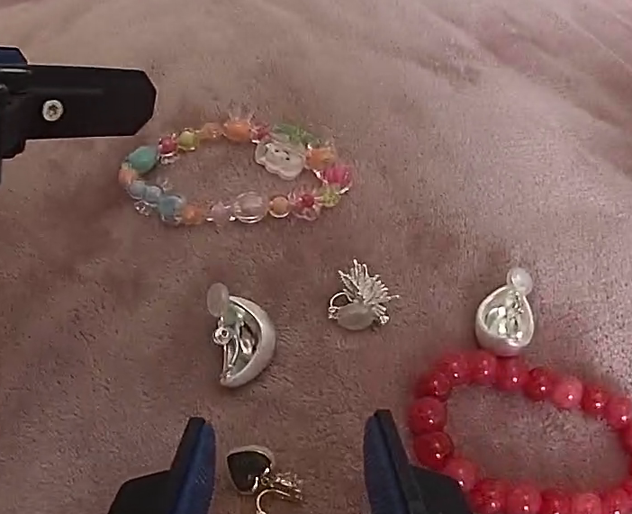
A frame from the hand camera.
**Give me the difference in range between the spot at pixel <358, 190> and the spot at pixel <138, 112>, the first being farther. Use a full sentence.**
The front-to-back separation from the spot at pixel <138, 112> back to the spot at pixel <358, 190> is 2 in.

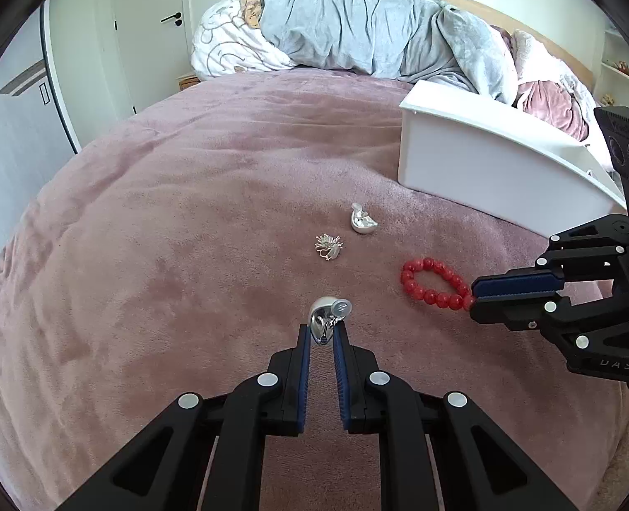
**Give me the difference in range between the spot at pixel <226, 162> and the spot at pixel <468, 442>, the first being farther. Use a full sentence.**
The front-to-back separation from the spot at pixel <468, 442> back to the spot at pixel <226, 162> is 9 in.

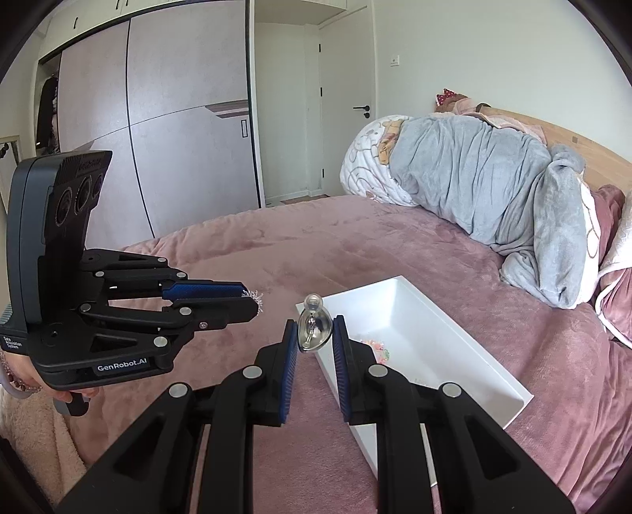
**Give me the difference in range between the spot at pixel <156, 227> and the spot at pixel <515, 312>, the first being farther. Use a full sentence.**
The front-to-back separation from the spot at pixel <515, 312> back to the spot at pixel <156, 227> is 46 in.

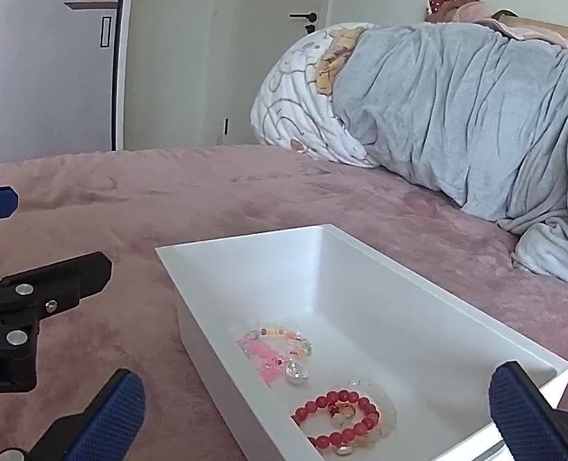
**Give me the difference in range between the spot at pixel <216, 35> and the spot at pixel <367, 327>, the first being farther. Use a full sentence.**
The front-to-back separation from the spot at pixel <367, 327> back to the spot at pixel <216, 35> is 84 in.

